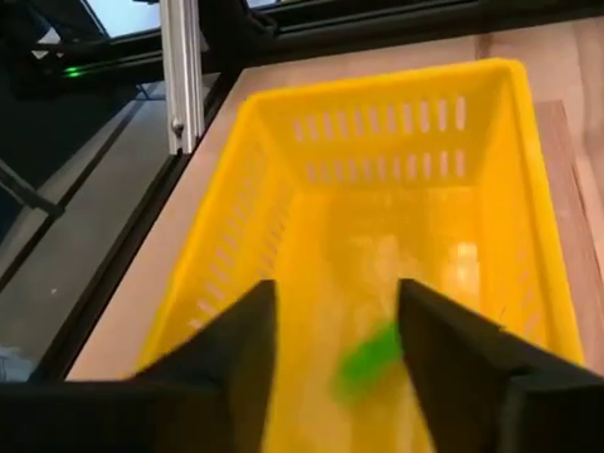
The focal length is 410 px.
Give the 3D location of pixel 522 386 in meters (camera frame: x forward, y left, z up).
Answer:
(0.056, -0.030, -0.022)

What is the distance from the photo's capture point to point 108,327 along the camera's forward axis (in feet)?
0.68

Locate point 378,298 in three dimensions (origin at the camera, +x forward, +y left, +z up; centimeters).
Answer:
(17.1, -3.2, -3.0)

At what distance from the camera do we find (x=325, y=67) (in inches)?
12.10

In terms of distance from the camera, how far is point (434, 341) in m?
0.08

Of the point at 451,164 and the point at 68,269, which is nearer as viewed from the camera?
the point at 451,164

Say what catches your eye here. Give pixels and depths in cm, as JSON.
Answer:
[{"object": "blurred green trinket", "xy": [369, 363], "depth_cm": 15.5}]

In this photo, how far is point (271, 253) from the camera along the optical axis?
192 millimetres

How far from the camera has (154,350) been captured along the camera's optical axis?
11.9 cm

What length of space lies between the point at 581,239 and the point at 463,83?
80 mm

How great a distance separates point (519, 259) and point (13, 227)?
199.4 centimetres

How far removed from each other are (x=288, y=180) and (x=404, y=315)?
0.13m

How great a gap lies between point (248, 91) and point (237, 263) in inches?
7.61

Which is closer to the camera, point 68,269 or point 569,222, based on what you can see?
point 569,222

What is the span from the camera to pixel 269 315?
8.8 centimetres

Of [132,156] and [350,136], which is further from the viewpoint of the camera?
[132,156]

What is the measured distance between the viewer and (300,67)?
319mm

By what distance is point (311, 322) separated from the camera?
6.80 inches
